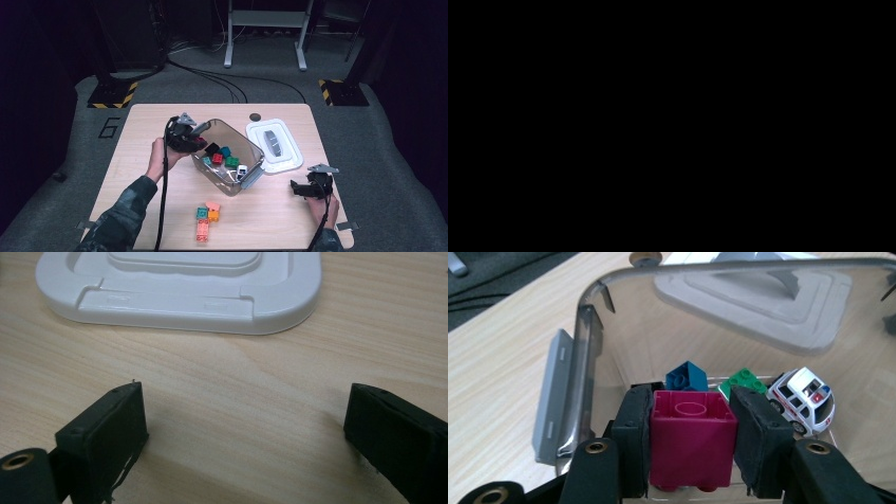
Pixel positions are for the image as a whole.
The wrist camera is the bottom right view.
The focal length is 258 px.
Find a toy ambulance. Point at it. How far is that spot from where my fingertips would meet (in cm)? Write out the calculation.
Where the fingertips would meet: pixel (690, 411), depth: about 11.4 cm
Toy ambulance: pixel (801, 398), depth: about 22.8 cm
Ahead = object depth - fingertip depth = 22.8 - 11.4 = 11.4 cm
Right of the fingertips: about 10.9 cm
Down from the fingertips: about -0.4 cm
Total distance = sqrt(ahead^2 + right^2 + down^2) = sqrt(11.4^2 + 10.9^2 + (-0.4)^2) = 15.8 cm
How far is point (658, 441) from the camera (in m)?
0.090
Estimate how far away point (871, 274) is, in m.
0.181
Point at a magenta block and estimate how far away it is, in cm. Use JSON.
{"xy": [690, 441], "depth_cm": 9.0}
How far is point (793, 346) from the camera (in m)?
0.294
